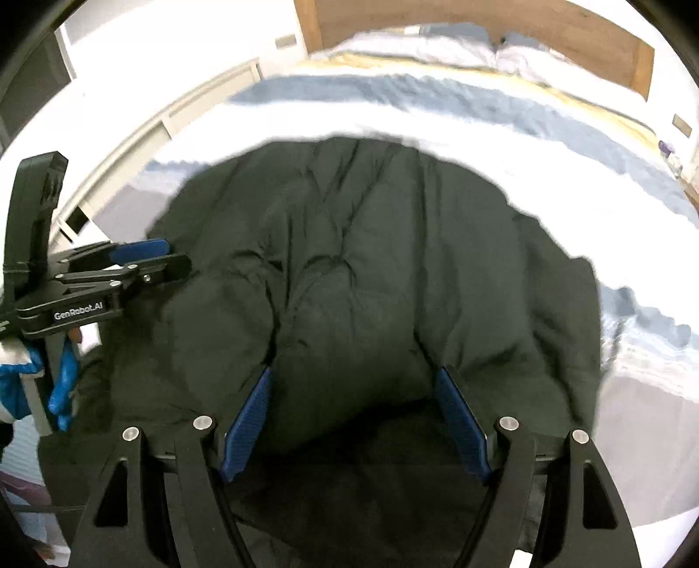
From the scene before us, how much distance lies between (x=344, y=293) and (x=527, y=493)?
123 millimetres

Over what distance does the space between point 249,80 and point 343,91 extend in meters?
1.336

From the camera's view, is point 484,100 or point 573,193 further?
point 484,100

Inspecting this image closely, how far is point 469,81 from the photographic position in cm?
55.7

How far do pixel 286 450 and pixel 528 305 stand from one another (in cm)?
17.0

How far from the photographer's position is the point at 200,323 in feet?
0.505

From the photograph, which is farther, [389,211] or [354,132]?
[354,132]

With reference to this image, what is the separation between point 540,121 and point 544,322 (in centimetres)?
57.7

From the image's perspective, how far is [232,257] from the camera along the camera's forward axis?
174mm

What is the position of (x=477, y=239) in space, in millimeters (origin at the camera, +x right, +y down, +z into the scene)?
(77, -37, 157)

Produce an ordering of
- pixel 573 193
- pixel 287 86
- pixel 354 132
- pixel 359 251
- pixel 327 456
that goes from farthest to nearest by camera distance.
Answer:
pixel 287 86 → pixel 354 132 → pixel 573 193 → pixel 359 251 → pixel 327 456

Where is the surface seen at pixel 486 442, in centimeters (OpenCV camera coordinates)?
(3.8, 4.1, 6.3)

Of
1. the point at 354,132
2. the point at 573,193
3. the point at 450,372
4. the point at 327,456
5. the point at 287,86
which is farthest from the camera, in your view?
the point at 287,86

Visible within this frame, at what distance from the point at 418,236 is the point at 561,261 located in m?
0.126

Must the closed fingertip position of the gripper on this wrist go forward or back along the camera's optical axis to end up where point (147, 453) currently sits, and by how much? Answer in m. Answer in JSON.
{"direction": "back", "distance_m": 0.076}

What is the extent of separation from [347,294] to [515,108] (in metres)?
0.668

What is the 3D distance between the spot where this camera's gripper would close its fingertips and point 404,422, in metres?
0.038

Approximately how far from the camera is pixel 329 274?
15.1 centimetres

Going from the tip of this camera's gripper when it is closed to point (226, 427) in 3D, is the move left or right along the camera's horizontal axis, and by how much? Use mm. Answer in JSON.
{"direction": "left", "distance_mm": 40}

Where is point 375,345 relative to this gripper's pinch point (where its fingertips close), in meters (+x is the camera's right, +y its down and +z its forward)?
(0.008, -0.013, 0.003)

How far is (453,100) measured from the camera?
470 millimetres

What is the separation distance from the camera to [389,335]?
135 mm

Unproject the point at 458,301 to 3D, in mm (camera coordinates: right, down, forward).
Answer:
(57, 2, 144)

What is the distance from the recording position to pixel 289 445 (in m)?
0.119

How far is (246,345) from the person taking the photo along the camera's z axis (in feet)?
0.475

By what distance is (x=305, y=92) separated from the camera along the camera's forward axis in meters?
0.621
